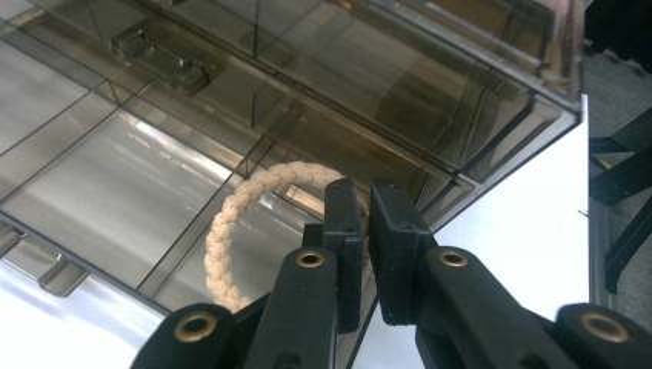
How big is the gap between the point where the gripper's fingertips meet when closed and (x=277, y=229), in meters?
0.048

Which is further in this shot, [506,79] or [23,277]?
[23,277]

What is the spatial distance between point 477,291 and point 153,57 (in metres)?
0.125

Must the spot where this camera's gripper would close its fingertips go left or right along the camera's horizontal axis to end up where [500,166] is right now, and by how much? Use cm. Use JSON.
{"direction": "right", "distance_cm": 3.9}

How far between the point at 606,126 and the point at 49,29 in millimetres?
1709

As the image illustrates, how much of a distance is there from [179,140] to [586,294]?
22.4cm

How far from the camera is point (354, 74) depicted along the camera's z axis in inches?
3.60

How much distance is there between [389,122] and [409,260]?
0.043m

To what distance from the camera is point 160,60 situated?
119 mm

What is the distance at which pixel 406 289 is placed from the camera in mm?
75

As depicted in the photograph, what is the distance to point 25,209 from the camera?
0.130 meters

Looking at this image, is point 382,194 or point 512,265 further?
point 512,265

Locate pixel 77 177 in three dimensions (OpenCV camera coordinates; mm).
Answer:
(-106, -3, 141)

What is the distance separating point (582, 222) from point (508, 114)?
17.1 cm

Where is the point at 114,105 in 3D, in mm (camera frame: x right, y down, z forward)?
(-103, -39, 162)

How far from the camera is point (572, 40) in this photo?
0.089 meters

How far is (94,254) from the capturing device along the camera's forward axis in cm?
12.8

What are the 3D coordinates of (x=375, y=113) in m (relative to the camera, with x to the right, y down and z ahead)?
(0.015, -0.021, 0.098)

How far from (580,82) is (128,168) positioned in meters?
0.165

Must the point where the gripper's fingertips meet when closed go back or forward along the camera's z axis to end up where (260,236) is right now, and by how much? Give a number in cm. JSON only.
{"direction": "forward", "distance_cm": 3.2}

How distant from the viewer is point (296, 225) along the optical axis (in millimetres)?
150

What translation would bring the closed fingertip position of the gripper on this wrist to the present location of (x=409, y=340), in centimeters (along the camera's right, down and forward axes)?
(2.7, 6.0, 2.8)

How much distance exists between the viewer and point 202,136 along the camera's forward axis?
16.5 cm

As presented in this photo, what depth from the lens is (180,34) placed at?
0.358 feet

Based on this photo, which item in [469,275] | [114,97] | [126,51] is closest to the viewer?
[469,275]

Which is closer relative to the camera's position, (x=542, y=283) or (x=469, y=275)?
(x=469, y=275)

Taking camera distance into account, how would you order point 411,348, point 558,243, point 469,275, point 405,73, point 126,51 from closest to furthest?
point 469,275 → point 405,73 → point 126,51 → point 411,348 → point 558,243
